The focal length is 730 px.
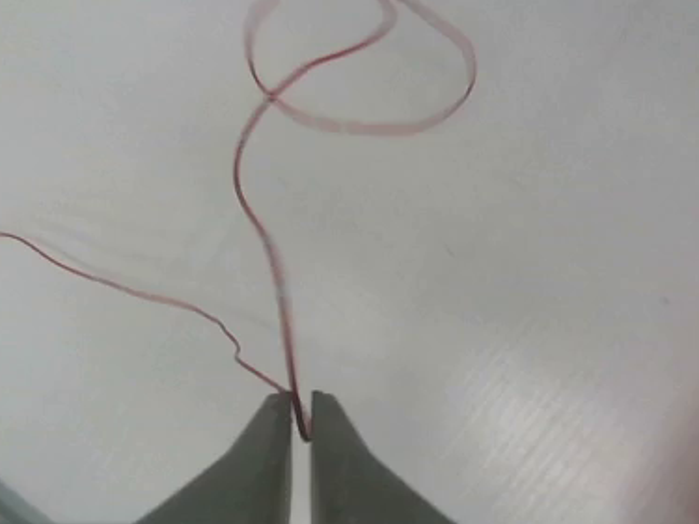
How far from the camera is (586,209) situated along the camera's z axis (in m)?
0.35

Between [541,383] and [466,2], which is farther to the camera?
[466,2]

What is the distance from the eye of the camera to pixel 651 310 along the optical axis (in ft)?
1.11

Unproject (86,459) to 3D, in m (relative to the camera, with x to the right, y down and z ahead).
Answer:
(-0.134, 0.101, 0.355)

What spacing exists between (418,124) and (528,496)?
183 mm

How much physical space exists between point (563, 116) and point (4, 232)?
286mm

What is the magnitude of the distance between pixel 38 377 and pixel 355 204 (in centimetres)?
18.5

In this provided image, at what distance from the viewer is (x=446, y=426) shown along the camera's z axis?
0.34 meters

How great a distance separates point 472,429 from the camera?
0.34m

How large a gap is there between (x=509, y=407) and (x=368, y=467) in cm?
24.9

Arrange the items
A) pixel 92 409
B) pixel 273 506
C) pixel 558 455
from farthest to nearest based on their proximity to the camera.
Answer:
pixel 92 409 → pixel 558 455 → pixel 273 506

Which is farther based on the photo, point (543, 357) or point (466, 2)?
point (466, 2)

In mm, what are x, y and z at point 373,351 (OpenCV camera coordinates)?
(11, 43, 348)

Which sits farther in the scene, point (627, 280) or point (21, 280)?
point (21, 280)

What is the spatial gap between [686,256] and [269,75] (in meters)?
0.21

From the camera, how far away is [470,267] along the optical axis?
0.35 metres

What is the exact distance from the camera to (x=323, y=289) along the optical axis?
0.35m

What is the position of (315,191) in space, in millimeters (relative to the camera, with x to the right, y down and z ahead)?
(-17, -34, 360)

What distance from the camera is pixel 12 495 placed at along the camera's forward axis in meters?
0.36

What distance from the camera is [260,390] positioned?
351mm

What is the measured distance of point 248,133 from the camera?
367 mm

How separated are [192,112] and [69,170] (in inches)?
2.80

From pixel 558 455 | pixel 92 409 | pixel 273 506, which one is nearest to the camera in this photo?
pixel 273 506
